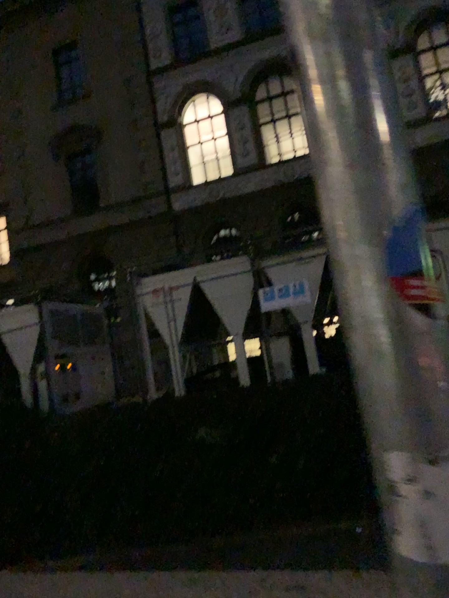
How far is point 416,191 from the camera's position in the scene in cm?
37

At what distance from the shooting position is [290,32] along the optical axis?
434mm

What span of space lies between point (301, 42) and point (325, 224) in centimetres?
15

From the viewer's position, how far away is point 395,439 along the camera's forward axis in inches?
13.7

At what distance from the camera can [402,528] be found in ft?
1.15

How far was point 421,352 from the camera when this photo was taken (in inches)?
13.6

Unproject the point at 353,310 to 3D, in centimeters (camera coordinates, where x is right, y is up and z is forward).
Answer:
(10, -1, 38)

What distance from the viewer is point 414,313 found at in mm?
350

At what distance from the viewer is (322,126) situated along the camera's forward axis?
0.38 metres

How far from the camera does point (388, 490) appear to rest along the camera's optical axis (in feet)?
1.17

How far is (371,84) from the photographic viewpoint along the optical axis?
38 centimetres

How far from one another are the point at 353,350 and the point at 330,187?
0.42ft

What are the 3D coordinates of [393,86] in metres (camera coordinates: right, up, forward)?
(0.13, 0.16, 0.38)

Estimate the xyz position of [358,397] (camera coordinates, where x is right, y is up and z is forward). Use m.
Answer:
(0.11, -0.08, 0.39)
